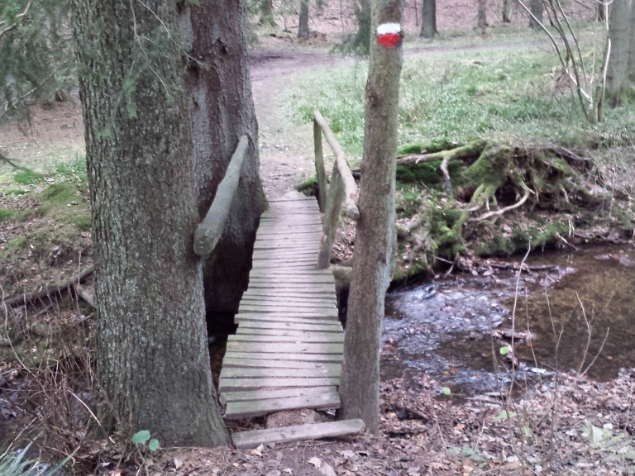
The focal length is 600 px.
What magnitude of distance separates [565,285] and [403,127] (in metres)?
6.12

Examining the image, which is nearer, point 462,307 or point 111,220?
point 111,220

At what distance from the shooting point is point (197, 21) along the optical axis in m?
7.39

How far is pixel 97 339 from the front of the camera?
410 cm

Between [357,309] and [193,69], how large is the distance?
169 inches

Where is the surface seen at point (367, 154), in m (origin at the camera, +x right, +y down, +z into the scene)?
(0.35, -0.59, 4.20)

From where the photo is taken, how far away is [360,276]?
447cm

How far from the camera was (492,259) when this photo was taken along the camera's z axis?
10.5 m

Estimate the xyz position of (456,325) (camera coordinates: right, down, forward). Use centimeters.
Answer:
(190, 119, 811)

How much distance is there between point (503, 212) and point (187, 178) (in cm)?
842

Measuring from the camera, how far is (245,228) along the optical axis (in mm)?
8346

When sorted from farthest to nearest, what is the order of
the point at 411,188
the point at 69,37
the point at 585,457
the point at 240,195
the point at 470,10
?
the point at 470,10 > the point at 411,188 > the point at 240,195 > the point at 69,37 > the point at 585,457

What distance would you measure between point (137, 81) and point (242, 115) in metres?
4.50

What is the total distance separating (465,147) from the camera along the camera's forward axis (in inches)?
456

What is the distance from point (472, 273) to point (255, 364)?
5.66 metres

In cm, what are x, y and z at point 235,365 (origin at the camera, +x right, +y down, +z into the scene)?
(-73, 113, 530)

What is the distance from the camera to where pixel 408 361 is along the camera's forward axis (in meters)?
7.16

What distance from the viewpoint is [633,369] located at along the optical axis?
670 cm

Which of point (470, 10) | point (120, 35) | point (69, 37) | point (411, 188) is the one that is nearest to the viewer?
point (120, 35)

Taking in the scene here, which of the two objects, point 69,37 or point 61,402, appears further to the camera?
point 69,37

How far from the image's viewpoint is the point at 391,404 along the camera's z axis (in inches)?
233

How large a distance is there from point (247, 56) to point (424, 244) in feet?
13.5

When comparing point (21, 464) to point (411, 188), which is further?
point (411, 188)
